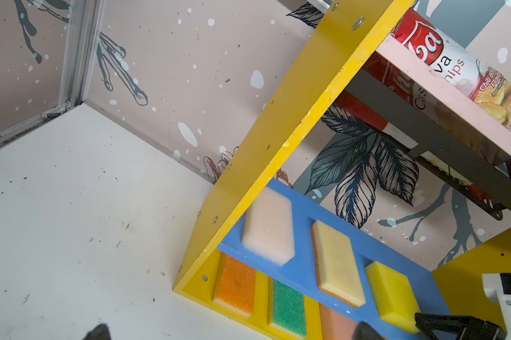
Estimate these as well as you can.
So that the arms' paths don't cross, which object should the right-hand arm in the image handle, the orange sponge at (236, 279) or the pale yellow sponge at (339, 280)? The pale yellow sponge.
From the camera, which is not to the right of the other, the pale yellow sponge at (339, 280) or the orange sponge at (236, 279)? The orange sponge.
